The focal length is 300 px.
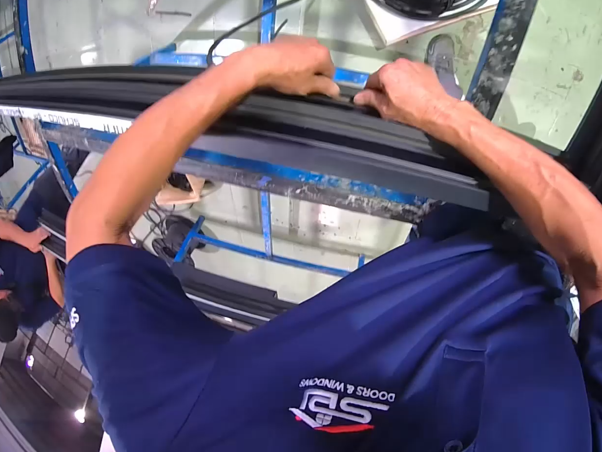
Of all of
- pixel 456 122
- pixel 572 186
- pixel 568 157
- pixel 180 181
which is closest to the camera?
pixel 572 186

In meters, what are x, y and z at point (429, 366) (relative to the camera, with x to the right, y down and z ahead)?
(0.081, 0.097, 0.173)

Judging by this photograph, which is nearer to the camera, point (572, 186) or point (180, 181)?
point (572, 186)

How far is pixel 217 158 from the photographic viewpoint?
0.546 meters

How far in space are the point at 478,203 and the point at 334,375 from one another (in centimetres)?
23.6

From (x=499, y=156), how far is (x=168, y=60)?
131.6 cm

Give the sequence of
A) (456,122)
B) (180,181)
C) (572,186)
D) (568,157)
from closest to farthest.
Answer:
(572,186)
(456,122)
(568,157)
(180,181)

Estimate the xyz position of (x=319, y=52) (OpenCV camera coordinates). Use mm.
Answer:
(15, -205, 314)

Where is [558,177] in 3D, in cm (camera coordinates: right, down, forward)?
(22.4, -3.9, 19.0)

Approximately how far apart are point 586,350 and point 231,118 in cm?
42.1

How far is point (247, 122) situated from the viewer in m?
0.327

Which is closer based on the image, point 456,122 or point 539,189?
point 539,189

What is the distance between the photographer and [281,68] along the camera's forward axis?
29.3 centimetres

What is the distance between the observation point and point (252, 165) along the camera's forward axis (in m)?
0.541

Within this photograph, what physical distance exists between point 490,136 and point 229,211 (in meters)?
1.829

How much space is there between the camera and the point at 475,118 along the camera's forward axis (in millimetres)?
255

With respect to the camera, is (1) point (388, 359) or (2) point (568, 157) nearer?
(1) point (388, 359)

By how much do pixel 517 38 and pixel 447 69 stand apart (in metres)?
0.768

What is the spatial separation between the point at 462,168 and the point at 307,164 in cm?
17.6

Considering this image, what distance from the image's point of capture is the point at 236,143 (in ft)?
1.047

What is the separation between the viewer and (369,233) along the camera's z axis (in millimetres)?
1768

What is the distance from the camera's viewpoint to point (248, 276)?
2467 millimetres

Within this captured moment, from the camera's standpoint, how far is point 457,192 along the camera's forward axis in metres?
0.288
